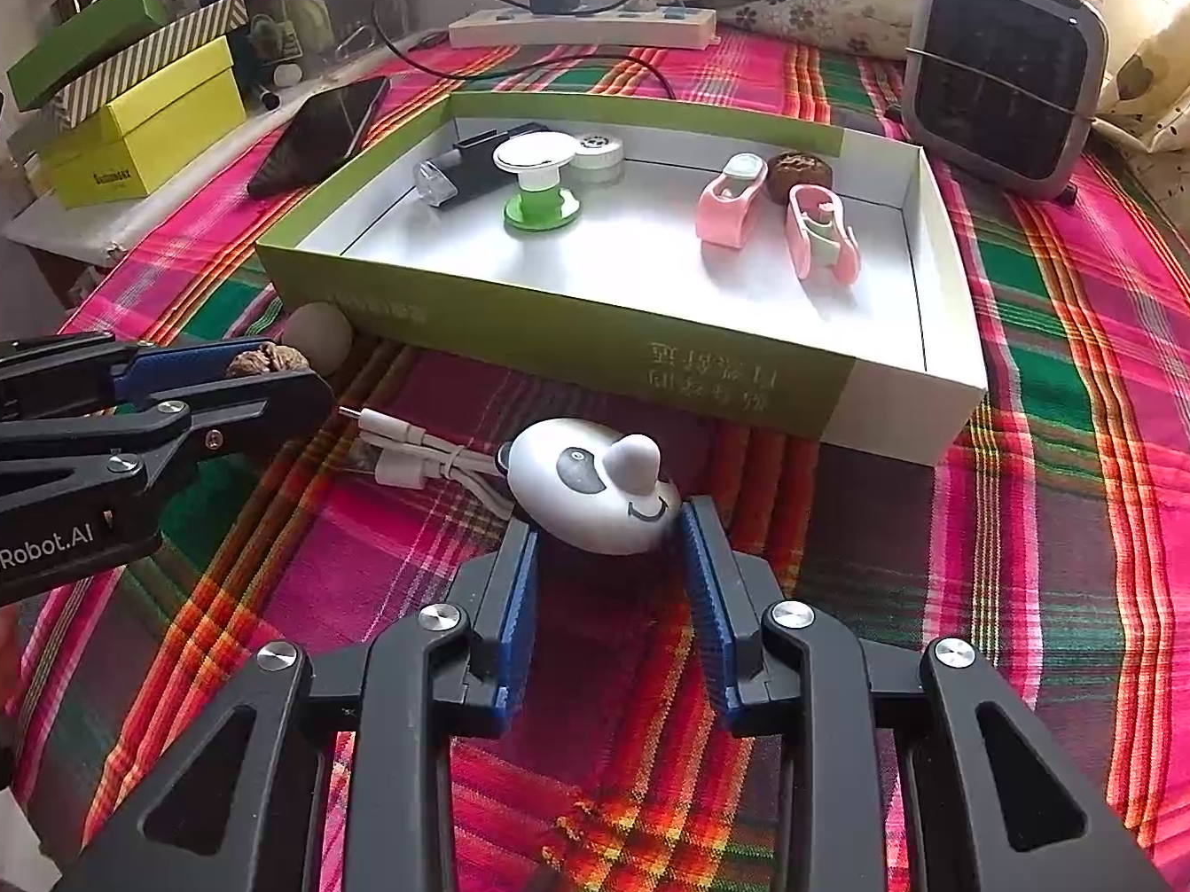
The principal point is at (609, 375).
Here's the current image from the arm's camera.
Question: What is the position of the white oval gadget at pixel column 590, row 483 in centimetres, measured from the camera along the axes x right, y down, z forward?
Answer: (-0.4, 2.3, 11.3)

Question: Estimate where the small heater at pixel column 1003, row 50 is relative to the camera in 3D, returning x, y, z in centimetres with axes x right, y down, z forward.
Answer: (21.3, -17.5, 19.5)

